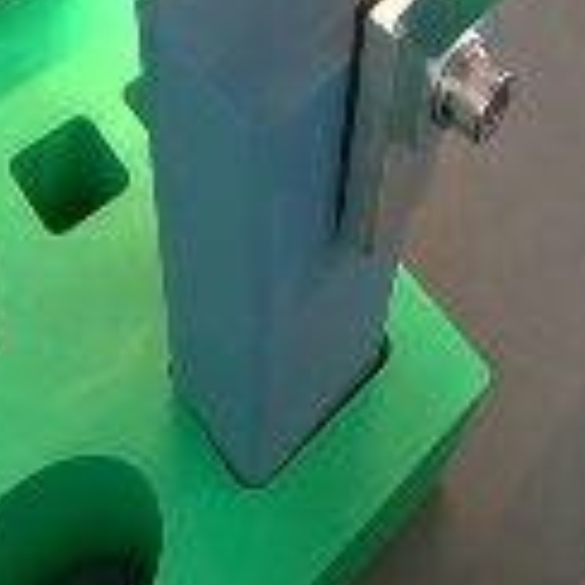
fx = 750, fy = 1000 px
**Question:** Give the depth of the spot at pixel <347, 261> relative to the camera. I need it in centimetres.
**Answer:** It's roughly 15.7 centimetres from the lens.

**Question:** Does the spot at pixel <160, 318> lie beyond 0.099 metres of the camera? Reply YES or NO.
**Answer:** YES

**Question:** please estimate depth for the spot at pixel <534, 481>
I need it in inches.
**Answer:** Around 9.7 inches.

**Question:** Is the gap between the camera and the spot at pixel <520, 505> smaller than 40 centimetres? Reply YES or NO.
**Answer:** YES

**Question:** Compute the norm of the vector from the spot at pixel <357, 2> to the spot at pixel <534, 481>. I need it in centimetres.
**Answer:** Approximately 15.9 centimetres.

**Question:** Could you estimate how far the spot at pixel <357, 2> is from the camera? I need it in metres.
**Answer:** Estimated at 0.130 metres.

